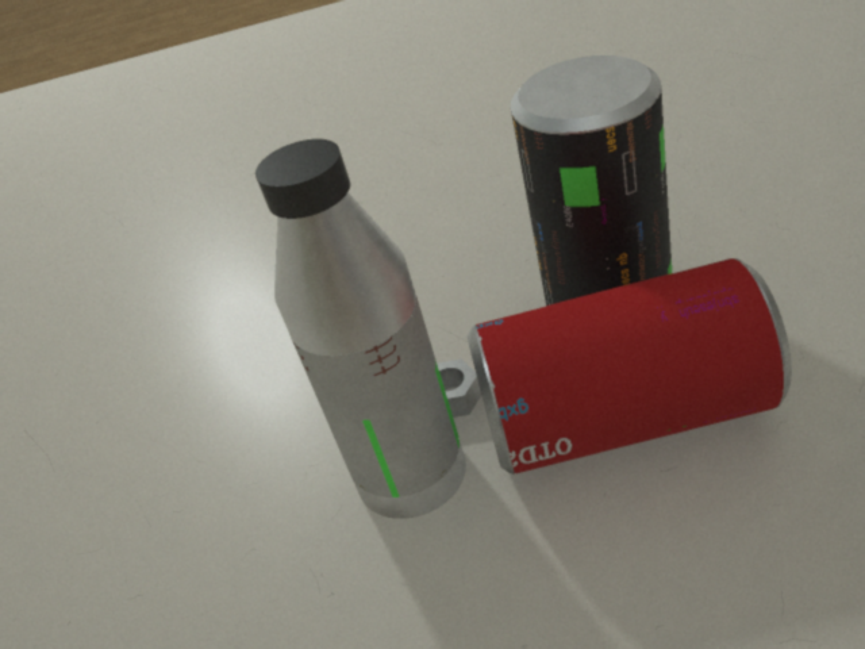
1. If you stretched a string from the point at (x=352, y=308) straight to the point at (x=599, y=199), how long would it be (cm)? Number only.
13.6
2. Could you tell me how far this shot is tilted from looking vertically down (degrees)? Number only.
51
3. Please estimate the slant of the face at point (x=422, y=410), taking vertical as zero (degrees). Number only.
0
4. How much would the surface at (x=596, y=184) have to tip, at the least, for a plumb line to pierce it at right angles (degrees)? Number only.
90
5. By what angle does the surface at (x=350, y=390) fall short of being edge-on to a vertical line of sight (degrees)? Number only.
0
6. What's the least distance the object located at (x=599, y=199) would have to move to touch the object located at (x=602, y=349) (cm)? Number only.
1.9
